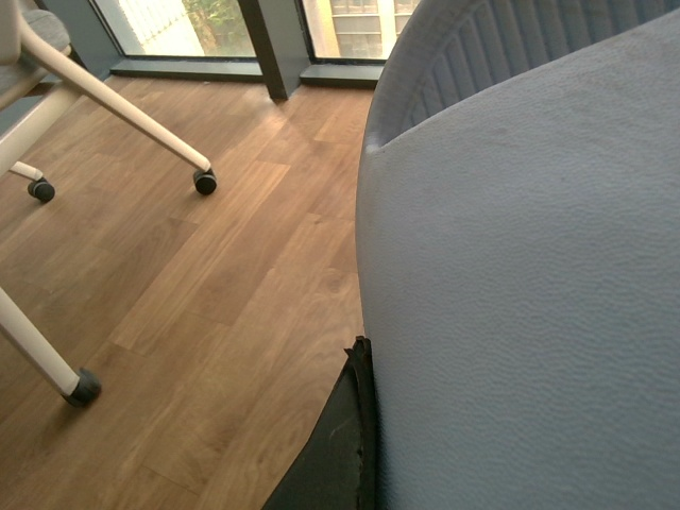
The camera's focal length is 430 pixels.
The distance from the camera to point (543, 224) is 6 centimetres.
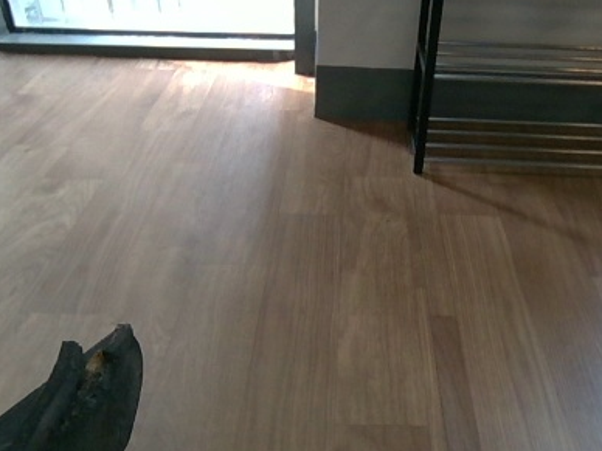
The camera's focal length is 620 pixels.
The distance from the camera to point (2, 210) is 108 centimetres.
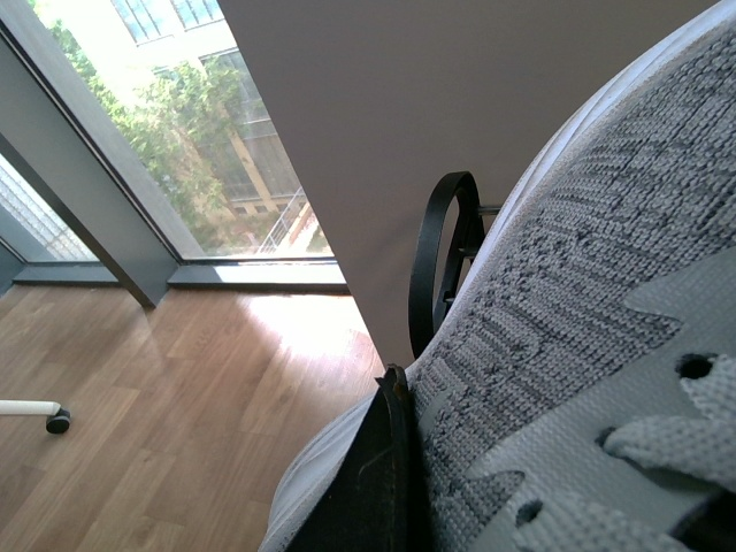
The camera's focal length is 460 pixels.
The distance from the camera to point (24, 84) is 125 centimetres.
